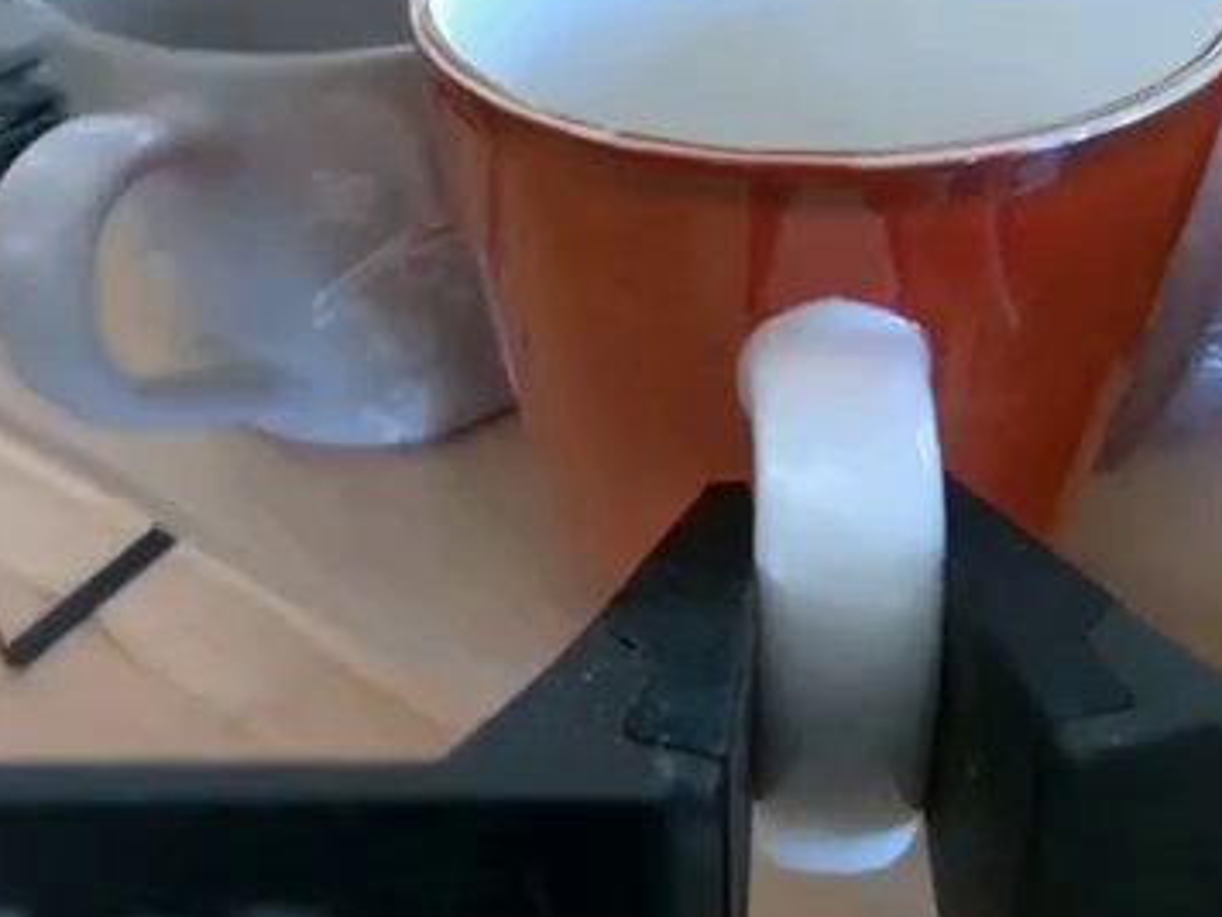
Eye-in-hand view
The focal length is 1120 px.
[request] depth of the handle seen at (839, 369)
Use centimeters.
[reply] Roughly 9.2 centimeters from the viewpoint.
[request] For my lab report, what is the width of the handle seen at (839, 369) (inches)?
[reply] About 0.5 inches across.
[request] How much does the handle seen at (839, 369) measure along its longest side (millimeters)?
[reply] Approximately 48 millimeters.
